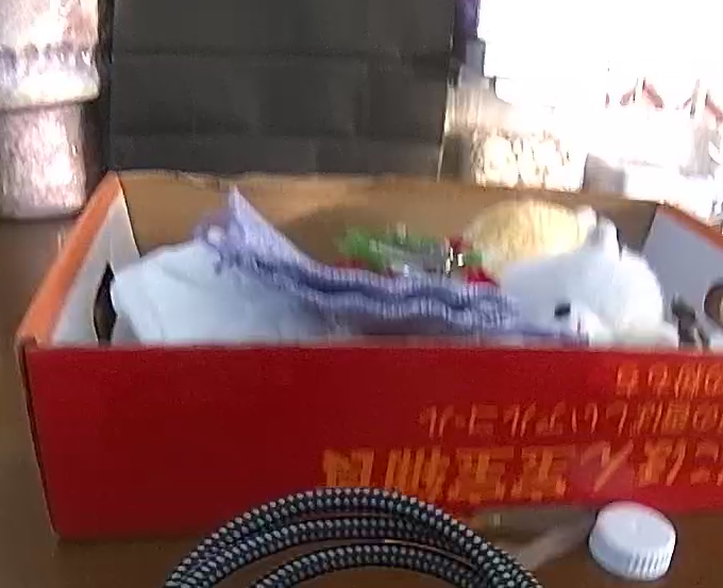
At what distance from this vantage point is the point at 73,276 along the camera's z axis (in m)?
0.278

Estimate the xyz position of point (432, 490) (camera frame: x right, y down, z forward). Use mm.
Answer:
(23, 63, 249)

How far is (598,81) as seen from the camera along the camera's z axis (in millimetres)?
586

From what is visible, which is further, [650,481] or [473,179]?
[473,179]

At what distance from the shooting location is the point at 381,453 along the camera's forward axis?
9.44 inches

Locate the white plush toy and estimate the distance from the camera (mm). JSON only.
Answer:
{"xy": [586, 292], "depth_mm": 281}

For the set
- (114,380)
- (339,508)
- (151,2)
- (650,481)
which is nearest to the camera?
(339,508)

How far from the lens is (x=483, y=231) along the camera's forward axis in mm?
359

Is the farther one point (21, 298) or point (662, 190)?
point (662, 190)

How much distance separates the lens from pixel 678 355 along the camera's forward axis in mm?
243

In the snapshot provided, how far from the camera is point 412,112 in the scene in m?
0.603

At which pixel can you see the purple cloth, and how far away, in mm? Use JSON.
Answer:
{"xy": [341, 282], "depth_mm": 235}

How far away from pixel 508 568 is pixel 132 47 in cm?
52.3

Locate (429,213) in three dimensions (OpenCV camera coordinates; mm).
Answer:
(38, -47, 451)

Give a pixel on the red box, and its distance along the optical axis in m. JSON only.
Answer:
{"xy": [458, 436], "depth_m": 0.242}

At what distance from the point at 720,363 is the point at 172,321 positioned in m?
0.189

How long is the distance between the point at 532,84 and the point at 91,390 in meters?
0.457

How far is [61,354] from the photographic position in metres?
0.210

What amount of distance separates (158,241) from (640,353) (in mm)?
281

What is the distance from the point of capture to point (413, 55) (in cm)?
58.8
